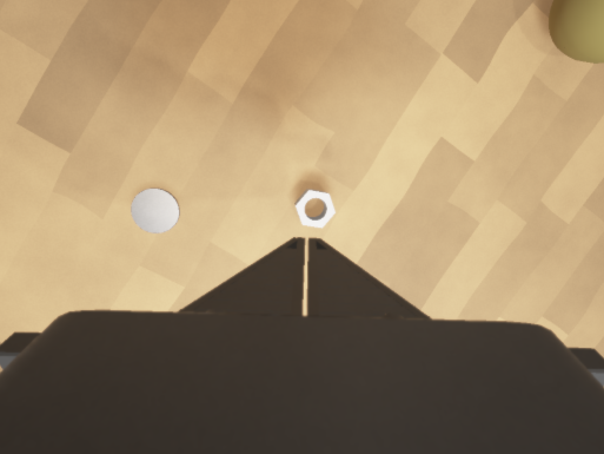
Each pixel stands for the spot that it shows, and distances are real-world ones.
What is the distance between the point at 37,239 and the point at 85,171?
45mm

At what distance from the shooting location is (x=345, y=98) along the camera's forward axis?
14.9 cm

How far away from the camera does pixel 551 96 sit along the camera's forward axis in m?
0.160

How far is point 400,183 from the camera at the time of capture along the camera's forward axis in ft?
0.535

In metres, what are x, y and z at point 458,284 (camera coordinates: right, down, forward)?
(0.102, 0.036, 0.183)

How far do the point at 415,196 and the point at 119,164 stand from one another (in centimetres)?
16.6

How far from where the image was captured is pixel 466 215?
6.77 inches

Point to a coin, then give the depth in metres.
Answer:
(156, 210), 0.151 metres

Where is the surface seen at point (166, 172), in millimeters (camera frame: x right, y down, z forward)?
(-72, -30, 149)

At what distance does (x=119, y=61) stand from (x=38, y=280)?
123mm

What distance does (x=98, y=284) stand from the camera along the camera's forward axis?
159mm

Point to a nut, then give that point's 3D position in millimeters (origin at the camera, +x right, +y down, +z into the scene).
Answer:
(322, 216), at (12, -7, 156)

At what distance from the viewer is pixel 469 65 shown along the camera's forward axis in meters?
0.151

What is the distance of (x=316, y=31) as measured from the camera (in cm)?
13.9

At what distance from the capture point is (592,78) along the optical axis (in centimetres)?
16.0
